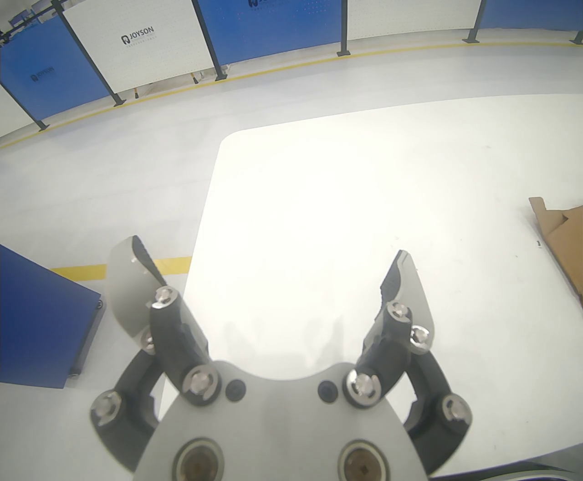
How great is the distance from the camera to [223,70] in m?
2.738

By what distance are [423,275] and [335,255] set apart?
0.110 metres

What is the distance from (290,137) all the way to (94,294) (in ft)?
4.333

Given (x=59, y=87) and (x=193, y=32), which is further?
(x=59, y=87)

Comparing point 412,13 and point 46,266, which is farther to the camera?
point 412,13

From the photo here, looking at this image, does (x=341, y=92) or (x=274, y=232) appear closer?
(x=274, y=232)

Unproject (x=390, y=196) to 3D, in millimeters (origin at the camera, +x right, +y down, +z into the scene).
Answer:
(172, -71, 346)

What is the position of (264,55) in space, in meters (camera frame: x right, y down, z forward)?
(-0.219, -2.201, 2.503)

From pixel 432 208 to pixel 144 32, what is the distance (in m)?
3.446

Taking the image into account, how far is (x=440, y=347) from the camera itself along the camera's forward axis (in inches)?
8.69

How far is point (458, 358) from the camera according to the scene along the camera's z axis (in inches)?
8.36

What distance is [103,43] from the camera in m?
2.282

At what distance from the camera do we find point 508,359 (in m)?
0.202

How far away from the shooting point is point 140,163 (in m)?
1.887

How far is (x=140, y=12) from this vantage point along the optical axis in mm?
2047

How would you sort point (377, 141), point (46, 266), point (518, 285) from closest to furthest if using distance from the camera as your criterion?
1. point (518, 285)
2. point (377, 141)
3. point (46, 266)

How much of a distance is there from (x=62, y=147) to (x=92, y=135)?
43.2 cm

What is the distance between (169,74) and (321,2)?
6.442 feet

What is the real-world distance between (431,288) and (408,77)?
97.36 inches

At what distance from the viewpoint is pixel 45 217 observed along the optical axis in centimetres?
172.6

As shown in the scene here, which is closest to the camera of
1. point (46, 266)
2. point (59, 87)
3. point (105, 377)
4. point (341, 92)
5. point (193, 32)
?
point (105, 377)

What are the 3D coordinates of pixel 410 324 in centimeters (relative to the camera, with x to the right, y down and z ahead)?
(4.8, 3.2, 8.1)

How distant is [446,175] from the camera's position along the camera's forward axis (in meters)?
0.350
